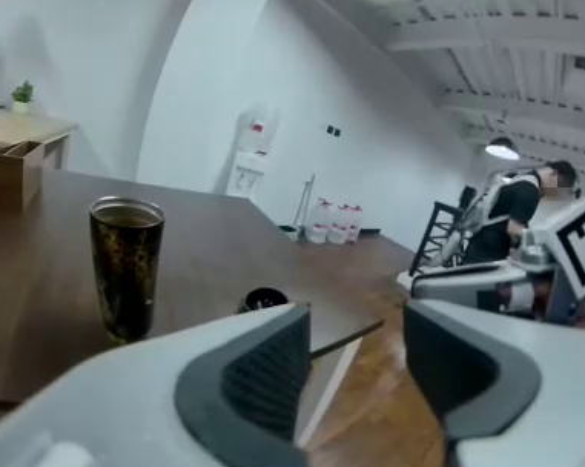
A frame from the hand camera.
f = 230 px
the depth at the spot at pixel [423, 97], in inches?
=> around 104.4 inches
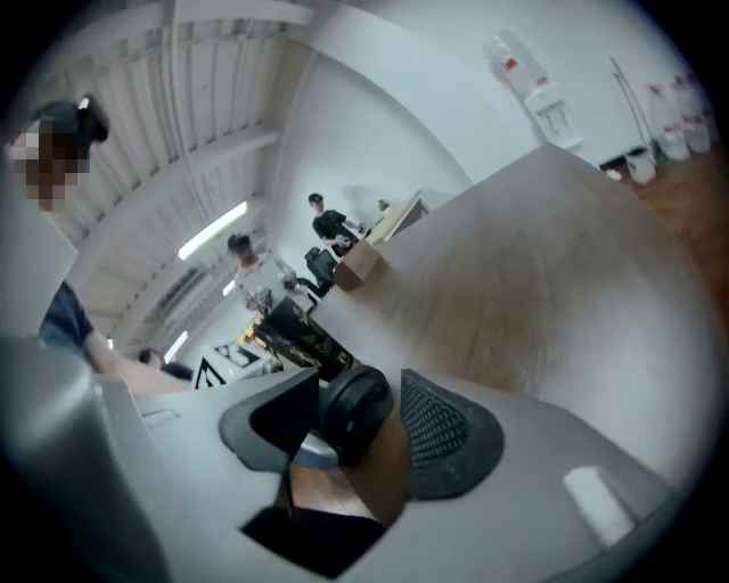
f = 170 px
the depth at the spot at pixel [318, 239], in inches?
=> around 127.0 inches
